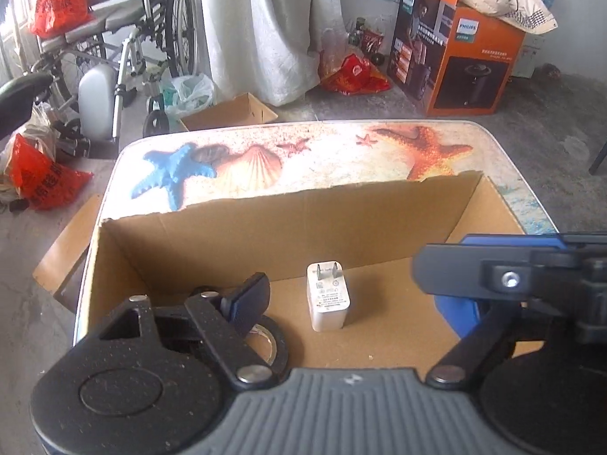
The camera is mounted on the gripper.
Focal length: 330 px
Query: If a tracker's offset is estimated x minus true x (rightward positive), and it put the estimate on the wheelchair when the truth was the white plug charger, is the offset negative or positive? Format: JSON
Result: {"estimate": "negative"}
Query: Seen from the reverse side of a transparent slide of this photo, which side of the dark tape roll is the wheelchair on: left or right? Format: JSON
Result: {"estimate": "right"}
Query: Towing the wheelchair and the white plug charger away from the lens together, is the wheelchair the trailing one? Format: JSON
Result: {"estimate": "no"}
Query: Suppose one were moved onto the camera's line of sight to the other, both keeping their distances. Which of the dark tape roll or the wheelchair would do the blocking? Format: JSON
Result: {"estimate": "the dark tape roll"}
